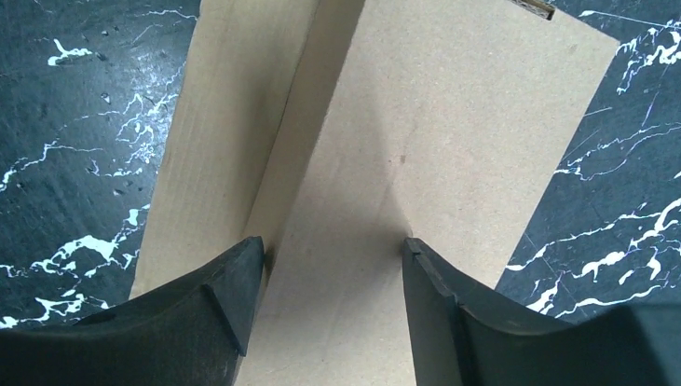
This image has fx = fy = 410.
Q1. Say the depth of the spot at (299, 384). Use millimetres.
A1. Looks like 159 mm.

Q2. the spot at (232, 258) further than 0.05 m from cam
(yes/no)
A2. yes

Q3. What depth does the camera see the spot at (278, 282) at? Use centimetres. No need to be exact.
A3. The spot at (278, 282) sits about 14 cm away.

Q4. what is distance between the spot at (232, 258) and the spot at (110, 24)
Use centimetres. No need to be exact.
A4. Around 11 cm.

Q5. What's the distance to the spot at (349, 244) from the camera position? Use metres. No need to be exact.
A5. Around 0.14 m.

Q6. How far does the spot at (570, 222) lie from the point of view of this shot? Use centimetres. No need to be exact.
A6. That's 22 cm.

